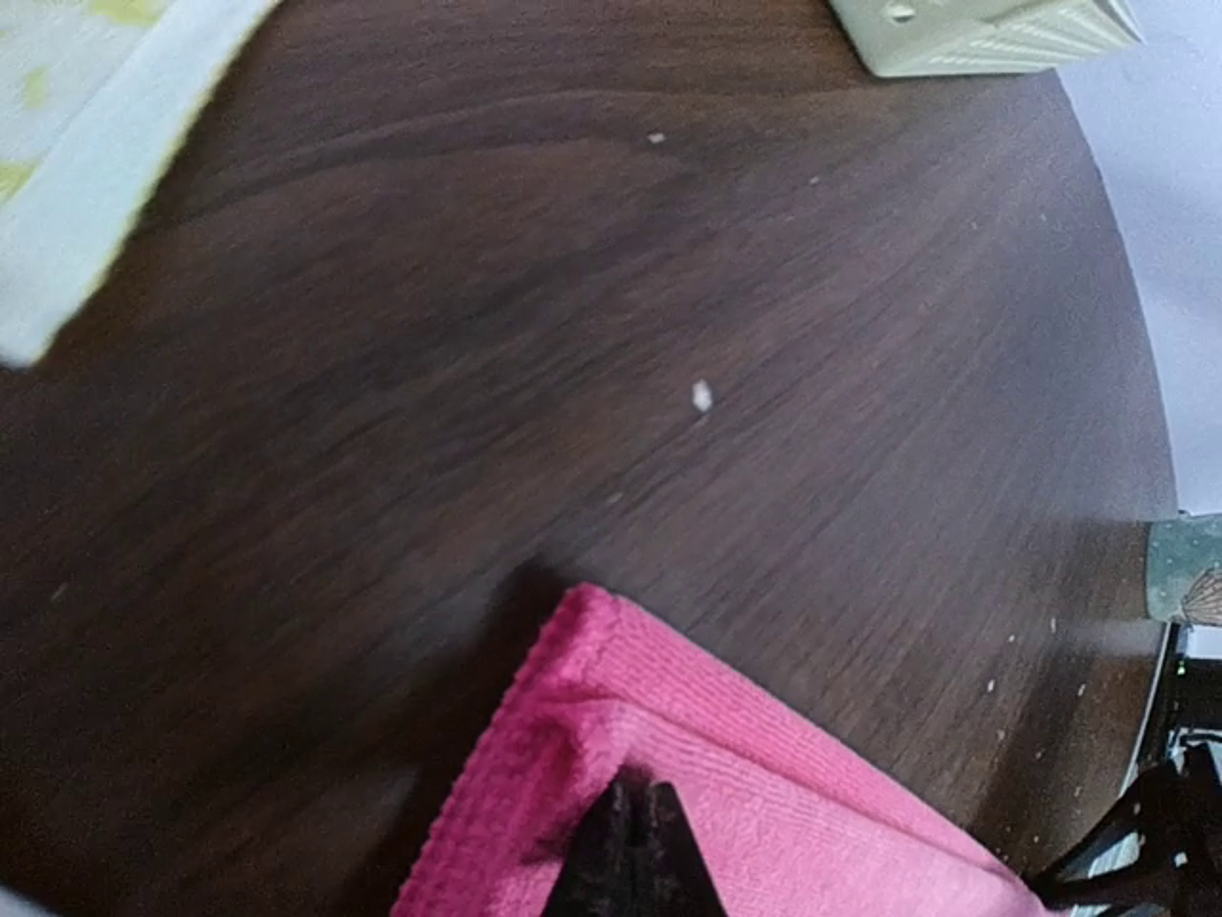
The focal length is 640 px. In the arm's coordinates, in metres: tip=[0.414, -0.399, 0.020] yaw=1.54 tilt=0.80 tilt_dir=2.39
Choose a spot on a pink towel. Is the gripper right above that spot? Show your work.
Pink towel: at (804, 831)
Going straight down, the gripper lands at: (607, 796)
Gap right in the picture ≈ 0.045 m
Gap up in the picture ≈ -0.018 m
Picture right, in the arm's axes = (cos(yaw), sin(yaw)) = (cos(1.54), sin(1.54)) = (0.031, 1.000)
Picture up, in the arm's axes = (-sin(yaw), cos(yaw)) = (-1.000, 0.031)
Move = gap right * picture right + gap up * picture up = 0.045 * (0.031, 1.000) + (-0.018) * (-1.000, 0.031) = (0.019, 0.044) m
New position = tip + move = (0.414, -0.399) + (0.019, 0.044) = (0.433, -0.355) m
Distance to move = sqrt(0.019^2 + 0.044^2) = 0.048 m
Lined up (within 0.02 m)? 0.048 >= 0.02, so no
